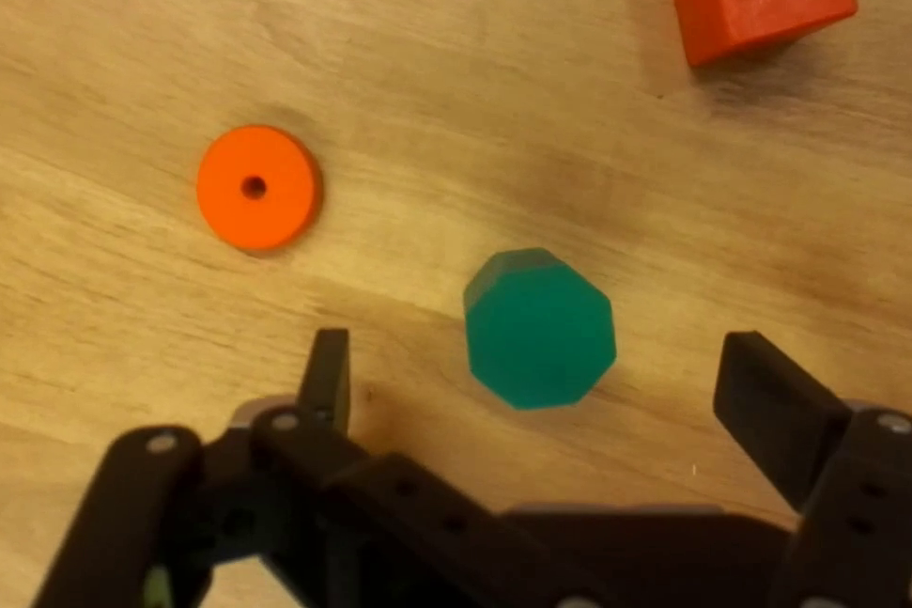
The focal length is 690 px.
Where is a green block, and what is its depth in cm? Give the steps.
Location: (539, 313)
Endpoints: (467, 336), (612, 319)
Apparent size = √((612 - 467)² + (336 - 319)²) = 146 px
True size ≈ 3.6 cm
Distance = focal length · true size / apparent size = 690 · 3.6 / 146 = 17.0 cm
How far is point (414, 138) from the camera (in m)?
0.209
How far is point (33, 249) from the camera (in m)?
0.221
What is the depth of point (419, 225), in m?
0.212
